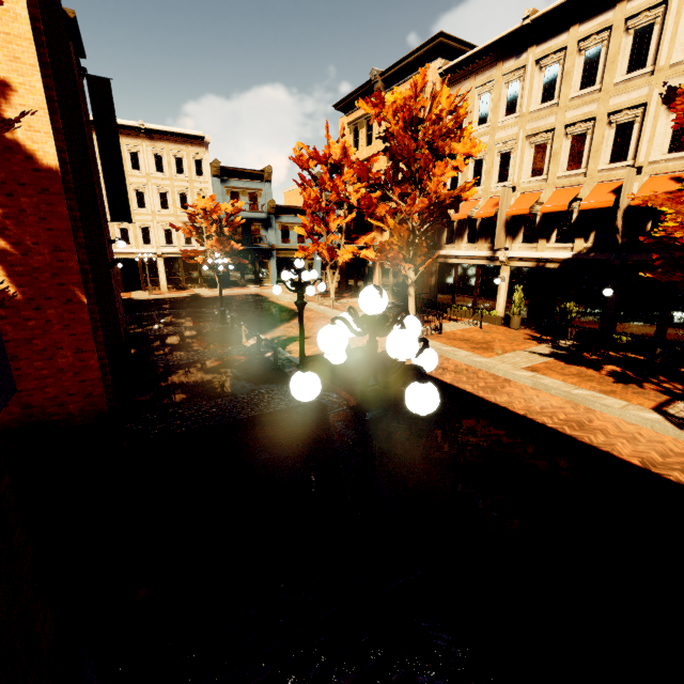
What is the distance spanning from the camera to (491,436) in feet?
25.4

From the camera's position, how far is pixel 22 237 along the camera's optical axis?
280 inches

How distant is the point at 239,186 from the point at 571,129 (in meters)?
27.3

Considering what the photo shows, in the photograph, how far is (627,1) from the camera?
12.3m

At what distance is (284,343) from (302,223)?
12.4 m

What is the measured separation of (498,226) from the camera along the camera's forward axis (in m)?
16.8

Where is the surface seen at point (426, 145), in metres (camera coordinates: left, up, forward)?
(-3.29, 7.58, 13.23)

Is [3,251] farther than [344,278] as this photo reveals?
No

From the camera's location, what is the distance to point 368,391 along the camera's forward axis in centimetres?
296

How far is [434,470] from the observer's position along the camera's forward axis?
657 centimetres

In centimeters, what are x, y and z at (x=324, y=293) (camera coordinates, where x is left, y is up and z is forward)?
(155, 427, 3003)

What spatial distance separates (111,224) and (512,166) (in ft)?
98.9

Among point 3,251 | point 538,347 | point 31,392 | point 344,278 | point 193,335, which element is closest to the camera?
point 3,251

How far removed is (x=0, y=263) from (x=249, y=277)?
28.7 meters

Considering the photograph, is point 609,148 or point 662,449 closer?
point 662,449

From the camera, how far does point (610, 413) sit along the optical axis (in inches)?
344

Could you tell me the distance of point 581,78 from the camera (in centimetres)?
1395

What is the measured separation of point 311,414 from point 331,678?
546 cm

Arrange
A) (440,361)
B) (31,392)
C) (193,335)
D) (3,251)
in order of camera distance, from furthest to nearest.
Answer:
(193,335) > (440,361) > (31,392) > (3,251)

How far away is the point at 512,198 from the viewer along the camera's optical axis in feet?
55.6

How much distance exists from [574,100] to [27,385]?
69.4ft

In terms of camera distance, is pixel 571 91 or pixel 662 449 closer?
pixel 662 449

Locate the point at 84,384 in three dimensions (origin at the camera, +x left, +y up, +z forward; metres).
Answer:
(6.21, -1.02, 8.27)
